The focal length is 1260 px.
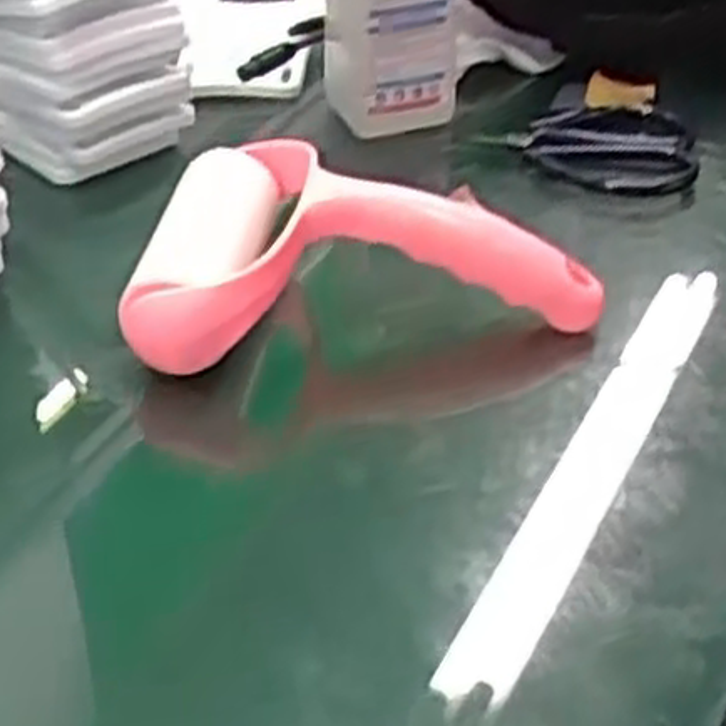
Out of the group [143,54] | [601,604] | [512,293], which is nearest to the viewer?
[601,604]

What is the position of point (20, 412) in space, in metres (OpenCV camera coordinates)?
(-0.158, 0.023, 0.569)

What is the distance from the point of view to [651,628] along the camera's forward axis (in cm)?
37.7

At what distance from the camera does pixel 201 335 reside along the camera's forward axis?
0.452 metres

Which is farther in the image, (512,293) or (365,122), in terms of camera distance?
(365,122)

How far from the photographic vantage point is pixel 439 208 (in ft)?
1.578

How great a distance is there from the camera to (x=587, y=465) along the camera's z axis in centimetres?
151.6

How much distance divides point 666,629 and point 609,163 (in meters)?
0.279

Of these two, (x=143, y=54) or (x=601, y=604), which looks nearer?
(x=601, y=604)

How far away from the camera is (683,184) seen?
0.576 meters

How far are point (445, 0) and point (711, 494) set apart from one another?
0.925 feet

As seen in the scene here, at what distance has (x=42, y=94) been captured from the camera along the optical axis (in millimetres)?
570

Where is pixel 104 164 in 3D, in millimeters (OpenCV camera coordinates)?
(-124, -95, 599)

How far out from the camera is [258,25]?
0.921 m

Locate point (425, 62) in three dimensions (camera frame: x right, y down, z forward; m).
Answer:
(0.029, -0.142, 0.604)

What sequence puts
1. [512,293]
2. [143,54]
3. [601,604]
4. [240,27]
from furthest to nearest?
[240,27] → [143,54] → [512,293] → [601,604]

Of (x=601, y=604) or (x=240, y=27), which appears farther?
(x=240, y=27)

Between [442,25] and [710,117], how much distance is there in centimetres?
13.8

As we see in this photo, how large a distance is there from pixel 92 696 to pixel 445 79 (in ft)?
2.482

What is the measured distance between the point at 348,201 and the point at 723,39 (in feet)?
0.900

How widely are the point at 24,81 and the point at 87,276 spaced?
0.098 meters

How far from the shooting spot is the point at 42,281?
62.9 centimetres

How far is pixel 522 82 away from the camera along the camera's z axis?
682mm
